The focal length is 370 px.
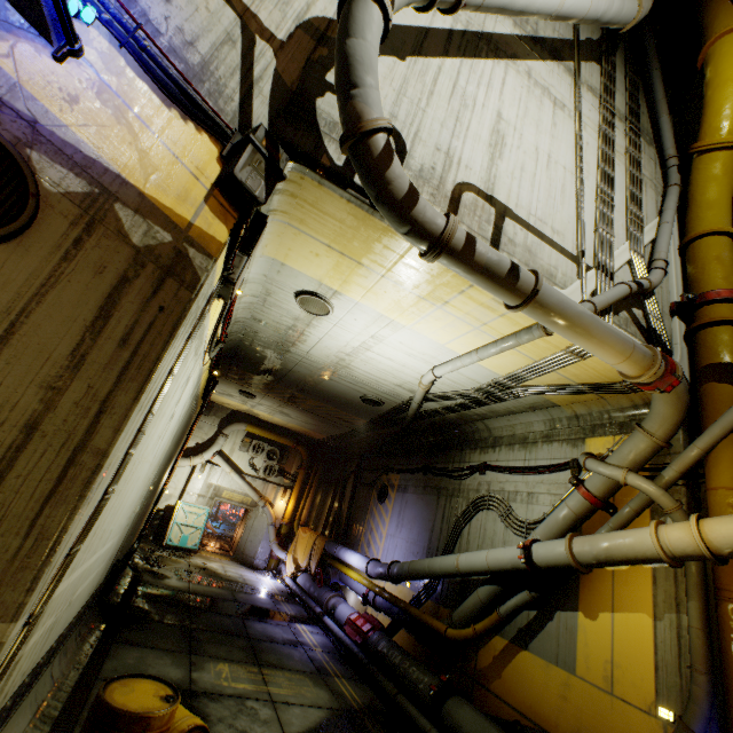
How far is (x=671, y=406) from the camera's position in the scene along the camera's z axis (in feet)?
20.1

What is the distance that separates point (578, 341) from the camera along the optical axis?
544 cm

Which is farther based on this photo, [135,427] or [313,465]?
[313,465]

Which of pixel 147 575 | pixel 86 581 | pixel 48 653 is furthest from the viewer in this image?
pixel 147 575

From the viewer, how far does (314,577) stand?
15492mm

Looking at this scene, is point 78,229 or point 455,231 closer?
point 78,229

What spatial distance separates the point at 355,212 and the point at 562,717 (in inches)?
366

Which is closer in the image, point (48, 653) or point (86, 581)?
point (48, 653)

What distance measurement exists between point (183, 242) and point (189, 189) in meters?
0.53

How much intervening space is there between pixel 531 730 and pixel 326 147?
10.2 m

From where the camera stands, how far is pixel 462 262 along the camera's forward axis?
4.65 meters

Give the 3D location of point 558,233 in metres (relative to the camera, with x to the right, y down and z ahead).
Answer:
(3.41, -2.37, 6.51)

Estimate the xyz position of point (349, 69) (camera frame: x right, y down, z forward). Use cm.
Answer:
(-18, -324, 399)

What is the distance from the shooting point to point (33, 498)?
8.69 ft

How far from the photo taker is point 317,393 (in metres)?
13.4

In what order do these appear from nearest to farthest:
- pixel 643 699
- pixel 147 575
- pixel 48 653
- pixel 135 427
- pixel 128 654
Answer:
1. pixel 135 427
2. pixel 48 653
3. pixel 643 699
4. pixel 128 654
5. pixel 147 575

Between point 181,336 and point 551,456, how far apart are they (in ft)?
28.3

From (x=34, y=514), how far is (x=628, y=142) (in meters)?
12.0

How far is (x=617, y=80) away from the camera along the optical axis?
9.45 meters

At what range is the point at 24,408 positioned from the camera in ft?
8.52

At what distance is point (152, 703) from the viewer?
368cm

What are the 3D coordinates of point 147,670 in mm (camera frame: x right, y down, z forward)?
(-3923, 5438, 6555)

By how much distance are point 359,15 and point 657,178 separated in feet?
28.7
